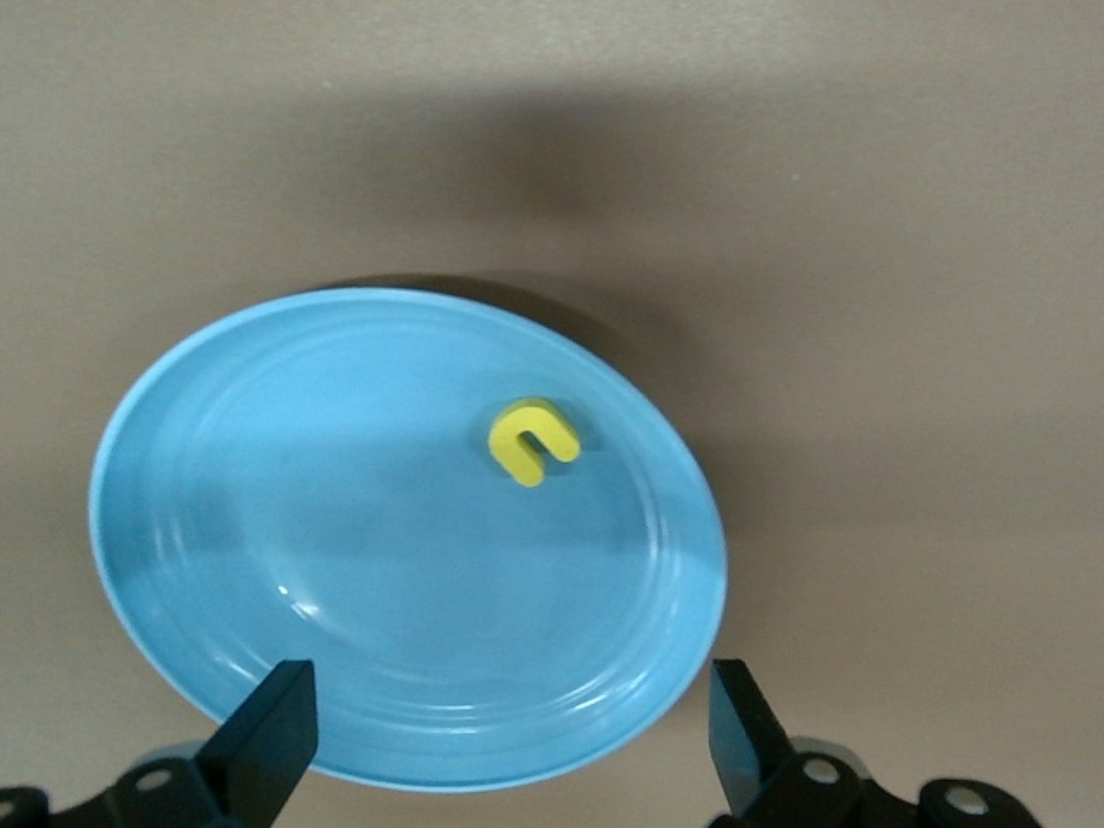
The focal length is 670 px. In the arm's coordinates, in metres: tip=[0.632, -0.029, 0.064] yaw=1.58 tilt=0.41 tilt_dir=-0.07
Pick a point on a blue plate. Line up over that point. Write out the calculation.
Blue plate: at (304, 499)
Spot straight below the gripper: (531, 512)
Gap right in the picture: about -0.075 m
Gap up in the picture: about 0.006 m
Picture right, in the arm's axes = (cos(yaw), sin(yaw)) = (cos(1.58), sin(1.58)) = (-0.009, 1.000)
Picture up, in the arm's axes = (-sin(yaw), cos(yaw)) = (-1.000, -0.009)
Move = gap right * picture right + gap up * picture up = -0.075 * (-0.009, 1.000) + 0.006 * (-1.000, -0.009) = (-0.005, -0.075) m
Goal = tip + move = (0.632, -0.029) + (-0.005, -0.075) = (0.627, -0.104) m
Distance to move = sqrt((-0.005)^2 + (-0.075)^2) = 0.075 m
Lined up before moving (within 0.02 m)? 0.075 >= 0.02, so no
